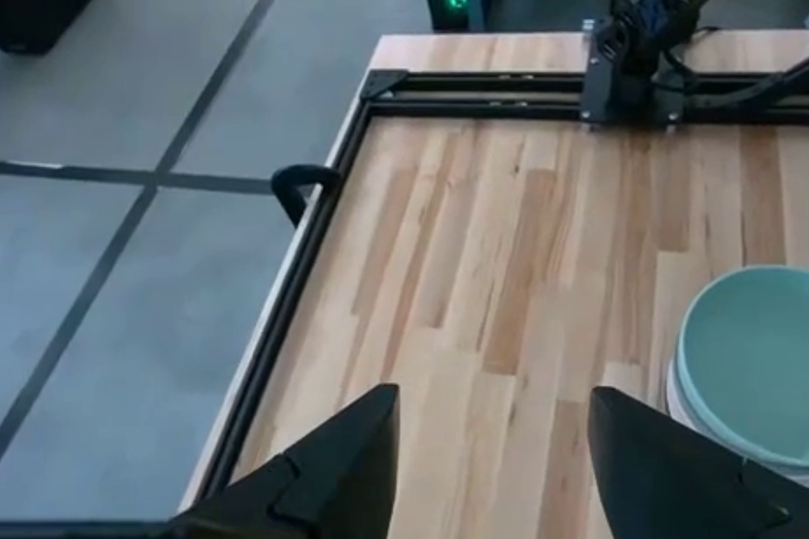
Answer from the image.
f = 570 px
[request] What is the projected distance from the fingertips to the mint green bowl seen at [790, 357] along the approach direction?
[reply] Ignoring sideways offset, the mint green bowl is ahead of the fingertips along the gripper's axis by 31.6 cm.
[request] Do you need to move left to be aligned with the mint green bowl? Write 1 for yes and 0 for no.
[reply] 0
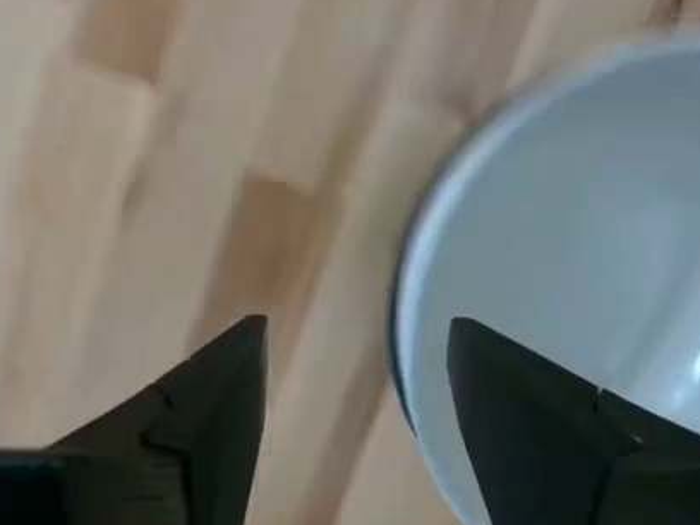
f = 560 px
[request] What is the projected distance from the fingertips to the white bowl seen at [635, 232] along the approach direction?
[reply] Ignoring sideways offset, the white bowl is ahead of the fingertips along the gripper's axis by 10.5 cm.
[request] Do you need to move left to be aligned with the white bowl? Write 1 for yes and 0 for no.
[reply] 0
